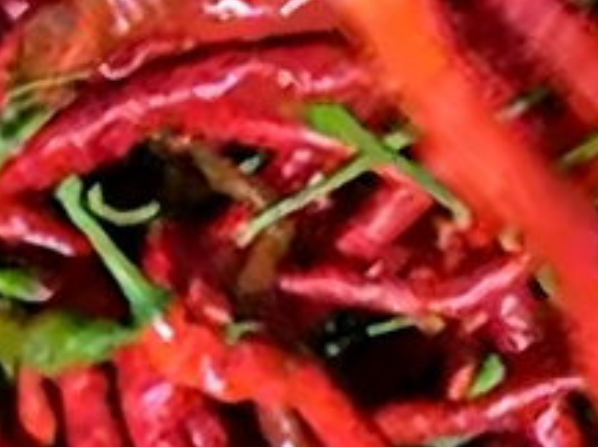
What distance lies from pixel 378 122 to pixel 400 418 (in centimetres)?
6.9

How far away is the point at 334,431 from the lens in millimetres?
340

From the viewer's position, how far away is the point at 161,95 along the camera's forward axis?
325 millimetres

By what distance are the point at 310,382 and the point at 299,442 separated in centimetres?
1.7

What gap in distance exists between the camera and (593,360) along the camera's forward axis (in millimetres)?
275

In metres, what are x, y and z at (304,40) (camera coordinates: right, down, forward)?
(0.001, -0.038, 0.318)

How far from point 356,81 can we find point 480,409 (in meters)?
0.080

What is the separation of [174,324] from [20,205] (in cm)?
6.9

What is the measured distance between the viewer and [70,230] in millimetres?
367

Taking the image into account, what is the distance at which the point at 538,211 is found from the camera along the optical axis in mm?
255

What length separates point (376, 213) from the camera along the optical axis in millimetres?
351

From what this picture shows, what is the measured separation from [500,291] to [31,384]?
0.379 ft

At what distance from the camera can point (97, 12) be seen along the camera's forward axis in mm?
313

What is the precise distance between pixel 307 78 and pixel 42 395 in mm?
112

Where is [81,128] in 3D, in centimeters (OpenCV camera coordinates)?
(-4.6, -2.0, 32.7)

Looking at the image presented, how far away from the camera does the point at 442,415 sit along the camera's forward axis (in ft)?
1.147

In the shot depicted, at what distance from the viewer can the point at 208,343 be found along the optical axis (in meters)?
0.318

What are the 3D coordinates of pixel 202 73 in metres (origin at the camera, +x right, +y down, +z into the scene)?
(-0.020, -0.031, 0.325)
